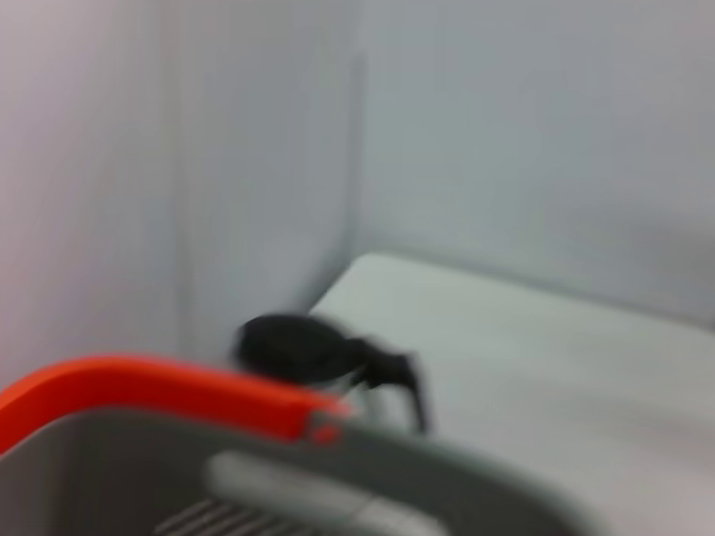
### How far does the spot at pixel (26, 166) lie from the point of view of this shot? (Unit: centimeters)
40.6 centimeters

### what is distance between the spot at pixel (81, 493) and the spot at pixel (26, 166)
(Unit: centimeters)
16.1 centimeters

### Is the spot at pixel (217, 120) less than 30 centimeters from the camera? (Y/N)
N

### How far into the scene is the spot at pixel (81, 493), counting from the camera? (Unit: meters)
0.397 meters

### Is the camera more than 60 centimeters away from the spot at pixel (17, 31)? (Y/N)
N

